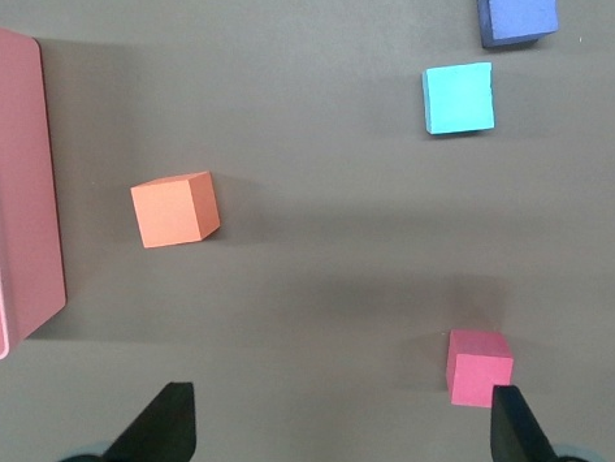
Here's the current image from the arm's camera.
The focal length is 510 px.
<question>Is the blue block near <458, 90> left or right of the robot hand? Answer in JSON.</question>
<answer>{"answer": "right"}</answer>
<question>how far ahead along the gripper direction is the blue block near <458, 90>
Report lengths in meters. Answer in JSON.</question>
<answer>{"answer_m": 0.31}</answer>
